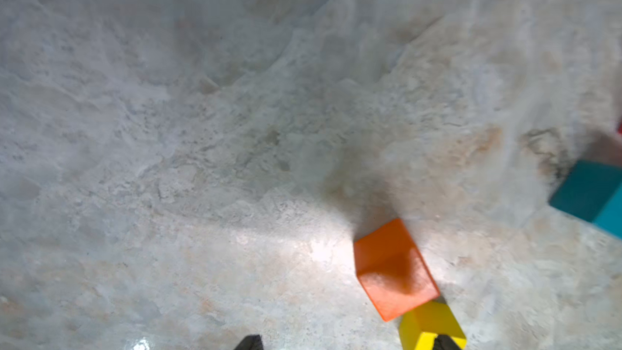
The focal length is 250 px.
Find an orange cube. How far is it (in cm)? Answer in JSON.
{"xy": [395, 277], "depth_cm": 10.9}
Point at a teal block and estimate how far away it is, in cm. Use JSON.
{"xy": [606, 194], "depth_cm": 10.7}
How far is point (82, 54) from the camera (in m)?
0.107
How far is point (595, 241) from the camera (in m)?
0.138
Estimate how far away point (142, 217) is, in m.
0.130
